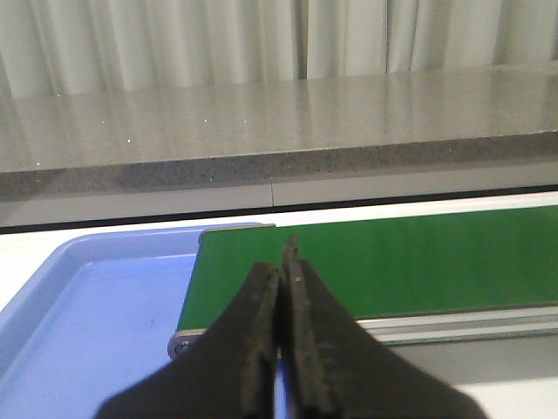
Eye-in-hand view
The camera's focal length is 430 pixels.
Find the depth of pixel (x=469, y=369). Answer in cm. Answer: 33.0 centimeters
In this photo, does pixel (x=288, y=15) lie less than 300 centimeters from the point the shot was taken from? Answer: yes
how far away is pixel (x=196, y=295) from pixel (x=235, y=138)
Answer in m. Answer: 0.369 meters
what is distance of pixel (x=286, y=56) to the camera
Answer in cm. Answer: 118.5 centimeters
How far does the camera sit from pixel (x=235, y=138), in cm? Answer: 68.0 centimeters
